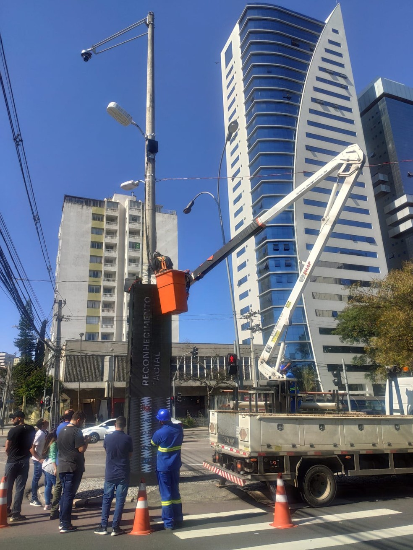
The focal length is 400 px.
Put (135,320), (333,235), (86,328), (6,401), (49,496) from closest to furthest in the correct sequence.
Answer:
(49,496)
(135,320)
(6,401)
(86,328)
(333,235)

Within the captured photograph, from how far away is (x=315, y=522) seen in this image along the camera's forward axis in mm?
6352

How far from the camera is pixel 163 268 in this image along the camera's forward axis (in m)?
8.84

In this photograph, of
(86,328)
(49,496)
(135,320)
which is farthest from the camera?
(86,328)

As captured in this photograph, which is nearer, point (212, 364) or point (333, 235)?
point (212, 364)

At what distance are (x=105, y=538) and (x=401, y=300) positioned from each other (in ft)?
55.8

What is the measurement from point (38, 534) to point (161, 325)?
4.51 metres

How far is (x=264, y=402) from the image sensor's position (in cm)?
1182

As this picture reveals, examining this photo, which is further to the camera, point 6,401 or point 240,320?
point 240,320

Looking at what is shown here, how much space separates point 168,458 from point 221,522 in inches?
54.8

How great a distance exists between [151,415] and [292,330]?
196 ft

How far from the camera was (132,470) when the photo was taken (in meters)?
8.27

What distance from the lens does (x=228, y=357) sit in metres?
12.8

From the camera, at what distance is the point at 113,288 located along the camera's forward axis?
212 ft

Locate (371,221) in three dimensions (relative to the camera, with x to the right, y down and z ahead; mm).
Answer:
(31869, -10433, 77250)

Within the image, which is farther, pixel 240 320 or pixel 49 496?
pixel 240 320

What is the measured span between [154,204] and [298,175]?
69.0 metres

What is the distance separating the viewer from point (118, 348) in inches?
1725

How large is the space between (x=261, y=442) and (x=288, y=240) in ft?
215

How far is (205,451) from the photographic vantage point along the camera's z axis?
17.1 meters

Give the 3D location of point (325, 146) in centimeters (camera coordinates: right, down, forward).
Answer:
(2361, -2553, 7950)

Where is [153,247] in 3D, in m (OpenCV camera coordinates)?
(-1.23, -0.63, 9.32)

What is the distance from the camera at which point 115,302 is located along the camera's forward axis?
63000 mm
